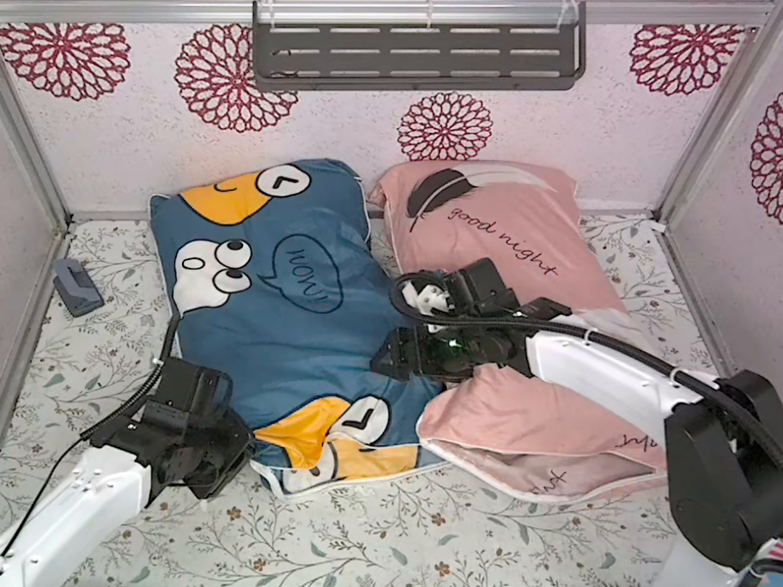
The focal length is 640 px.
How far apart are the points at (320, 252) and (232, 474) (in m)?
0.412
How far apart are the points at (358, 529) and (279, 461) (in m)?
0.147
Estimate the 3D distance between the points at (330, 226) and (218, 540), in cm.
51.7
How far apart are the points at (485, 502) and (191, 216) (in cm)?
66.2
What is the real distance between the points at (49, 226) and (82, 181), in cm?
12.5
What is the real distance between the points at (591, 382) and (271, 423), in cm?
43.5
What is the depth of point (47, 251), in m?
1.250
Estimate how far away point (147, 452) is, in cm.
59.1
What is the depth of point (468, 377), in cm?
84.5
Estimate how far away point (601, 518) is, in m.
0.873
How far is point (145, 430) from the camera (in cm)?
62.6
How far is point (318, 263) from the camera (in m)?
1.063
